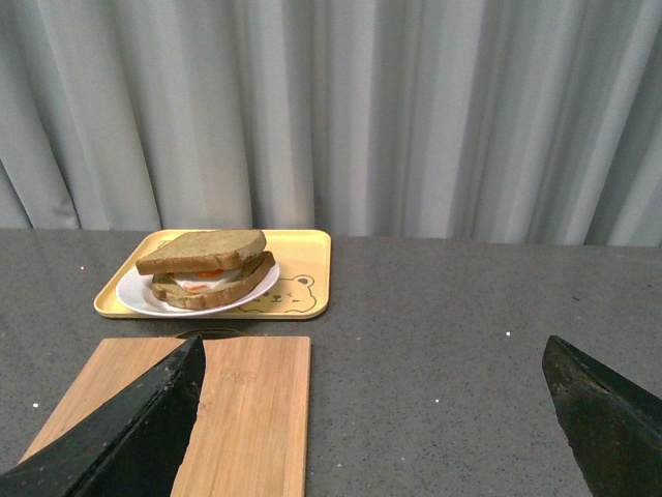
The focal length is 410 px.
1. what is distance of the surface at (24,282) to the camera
The depth is 60.9 centimetres.
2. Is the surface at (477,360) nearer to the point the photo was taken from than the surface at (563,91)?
yes
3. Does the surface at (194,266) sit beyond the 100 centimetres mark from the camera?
no
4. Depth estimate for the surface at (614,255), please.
Looks like 66.4 centimetres.
